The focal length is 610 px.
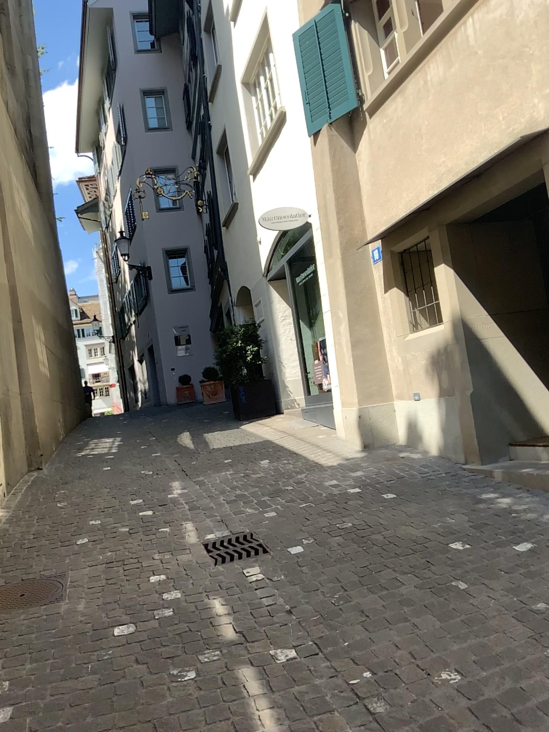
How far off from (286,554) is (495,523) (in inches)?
52.4

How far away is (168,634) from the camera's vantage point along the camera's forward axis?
2.90 metres

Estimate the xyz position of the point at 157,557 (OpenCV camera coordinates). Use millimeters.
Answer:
(-772, 1264, 3980)

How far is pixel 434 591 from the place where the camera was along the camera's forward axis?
10.0 ft

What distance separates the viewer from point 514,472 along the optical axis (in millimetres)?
4840

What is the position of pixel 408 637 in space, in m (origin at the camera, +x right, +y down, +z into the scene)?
(0.59, 1.20, 2.68)

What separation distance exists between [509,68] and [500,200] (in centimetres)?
93

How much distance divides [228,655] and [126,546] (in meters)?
1.78

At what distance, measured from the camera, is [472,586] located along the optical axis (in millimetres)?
3061

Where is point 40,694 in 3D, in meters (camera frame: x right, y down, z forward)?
(-0.96, 1.35, 2.49)

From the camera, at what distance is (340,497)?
190 inches

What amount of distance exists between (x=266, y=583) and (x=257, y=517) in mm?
1190

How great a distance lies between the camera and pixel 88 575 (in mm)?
3770

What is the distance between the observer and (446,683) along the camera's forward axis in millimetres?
2326

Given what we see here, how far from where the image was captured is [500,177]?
14.9 feet

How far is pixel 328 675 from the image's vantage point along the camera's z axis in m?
2.49
